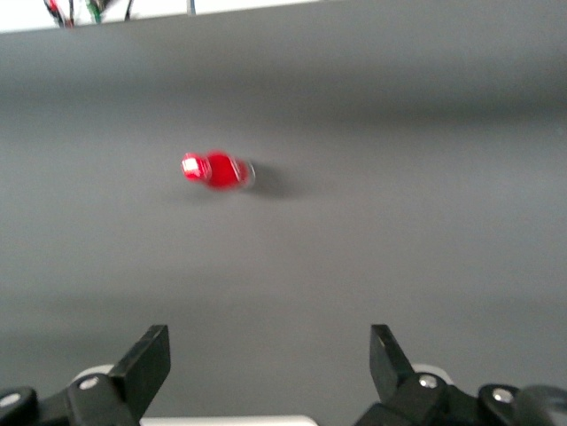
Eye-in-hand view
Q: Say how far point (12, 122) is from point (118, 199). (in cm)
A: 24.4 cm
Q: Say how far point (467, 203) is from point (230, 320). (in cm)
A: 42.8 cm
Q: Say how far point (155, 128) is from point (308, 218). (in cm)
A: 30.3 cm
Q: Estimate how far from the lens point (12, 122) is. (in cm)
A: 61.1 cm
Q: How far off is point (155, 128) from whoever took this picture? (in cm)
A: 58.0 cm
